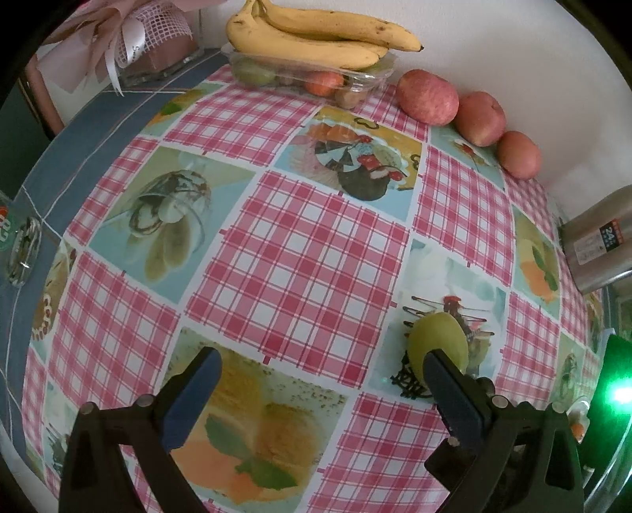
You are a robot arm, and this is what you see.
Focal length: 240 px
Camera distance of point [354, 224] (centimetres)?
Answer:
Approximately 17.0 cm
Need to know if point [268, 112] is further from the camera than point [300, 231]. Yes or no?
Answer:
Yes
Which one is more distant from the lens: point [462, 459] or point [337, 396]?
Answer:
Point [337, 396]
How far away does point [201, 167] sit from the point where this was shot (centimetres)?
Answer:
Approximately 16.5 cm
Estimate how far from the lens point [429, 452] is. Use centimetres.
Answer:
Approximately 13.0 cm
